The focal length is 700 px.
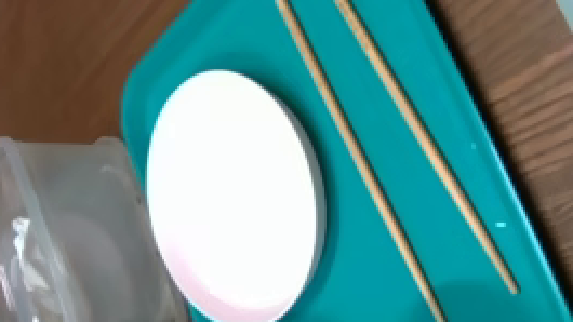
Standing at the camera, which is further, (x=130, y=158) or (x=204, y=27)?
(x=130, y=158)

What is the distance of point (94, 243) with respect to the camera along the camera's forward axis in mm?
566

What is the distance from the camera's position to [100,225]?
57.7cm

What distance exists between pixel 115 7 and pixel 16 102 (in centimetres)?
21.3

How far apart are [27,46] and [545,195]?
0.570 m

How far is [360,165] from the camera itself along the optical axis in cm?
43.8

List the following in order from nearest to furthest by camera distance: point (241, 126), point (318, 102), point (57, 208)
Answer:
point (318, 102) < point (241, 126) < point (57, 208)

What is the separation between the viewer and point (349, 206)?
45.3 cm

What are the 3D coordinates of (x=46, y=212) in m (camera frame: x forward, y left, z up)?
(0.548, 0.177, -0.040)

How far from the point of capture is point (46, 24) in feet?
2.368

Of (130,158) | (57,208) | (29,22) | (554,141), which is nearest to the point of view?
(554,141)

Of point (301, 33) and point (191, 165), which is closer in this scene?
point (301, 33)

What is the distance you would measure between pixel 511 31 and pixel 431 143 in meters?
0.076

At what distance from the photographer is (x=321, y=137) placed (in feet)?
1.526

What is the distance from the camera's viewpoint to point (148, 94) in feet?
1.961

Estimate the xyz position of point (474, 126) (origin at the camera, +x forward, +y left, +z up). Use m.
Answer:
(0.372, -0.102, 0.019)

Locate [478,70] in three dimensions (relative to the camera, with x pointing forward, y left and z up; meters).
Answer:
(0.384, -0.107, 0.050)

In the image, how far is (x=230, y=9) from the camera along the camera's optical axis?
52.2 centimetres

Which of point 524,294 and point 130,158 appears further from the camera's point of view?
point 130,158

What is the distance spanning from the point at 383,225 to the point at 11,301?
531mm

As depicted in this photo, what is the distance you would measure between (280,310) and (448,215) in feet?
0.485

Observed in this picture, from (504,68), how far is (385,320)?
0.573 feet

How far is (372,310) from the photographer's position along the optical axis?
0.446m
